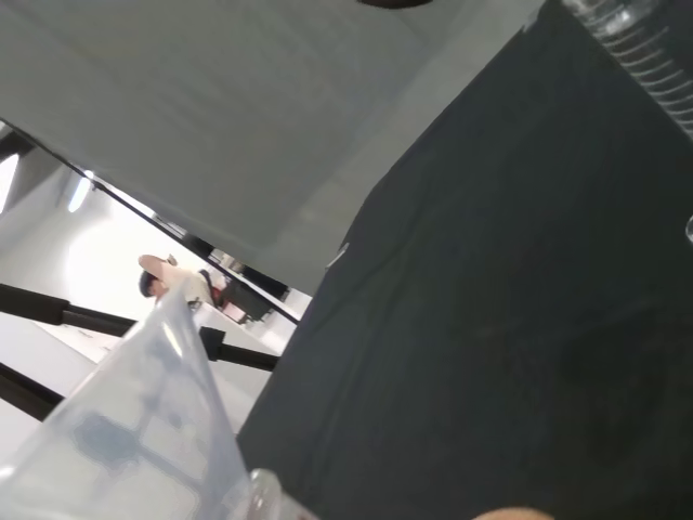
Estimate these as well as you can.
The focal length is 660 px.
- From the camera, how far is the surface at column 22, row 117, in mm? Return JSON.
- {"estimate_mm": 1980}
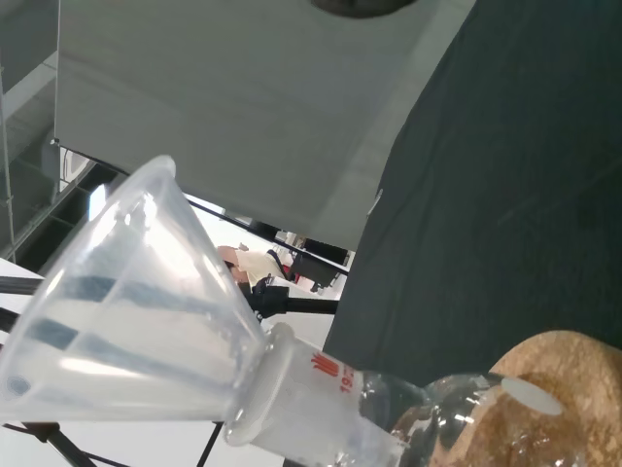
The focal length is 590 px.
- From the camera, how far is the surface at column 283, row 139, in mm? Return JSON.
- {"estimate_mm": 1909}
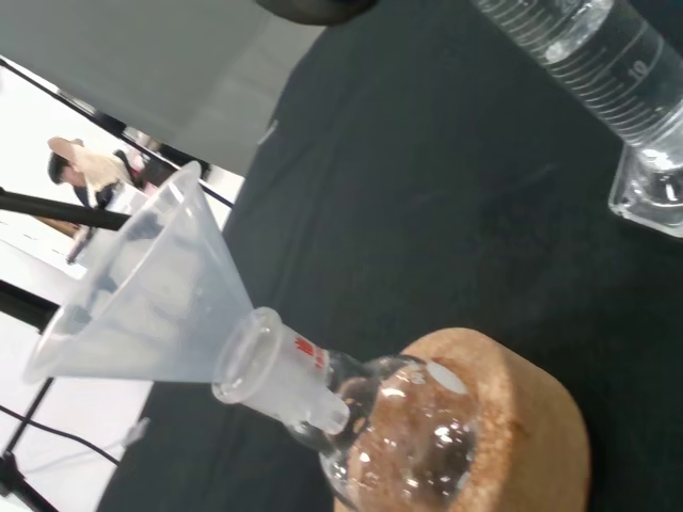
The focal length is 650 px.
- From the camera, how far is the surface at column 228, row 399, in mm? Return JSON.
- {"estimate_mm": 164}
